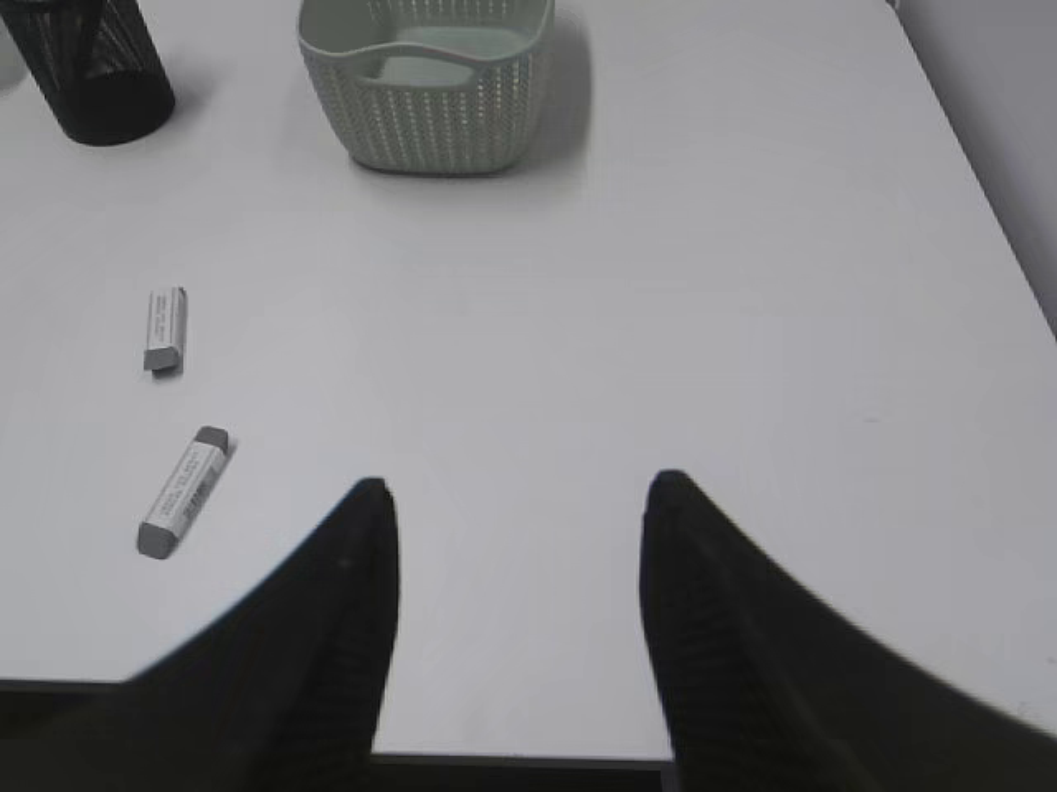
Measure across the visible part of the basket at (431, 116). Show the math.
True span ≈ 13.8 cm
Edge pixels: (314, 88), (544, 88)
Span in the image = 544 − 314 = 230 px
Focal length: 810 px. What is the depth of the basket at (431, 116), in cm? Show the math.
Depth = focal length × true span ÷ span in the image = 810 × 13.8 ÷ 230 = 48.6 cm
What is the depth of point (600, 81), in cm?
59.8
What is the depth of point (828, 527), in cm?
37.7
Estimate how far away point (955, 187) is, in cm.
51.9
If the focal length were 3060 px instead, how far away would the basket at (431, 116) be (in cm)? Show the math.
Depth = focal length × true span ÷ span in the image = 3060 × 13.8 ÷ 230 = 183.6 cm
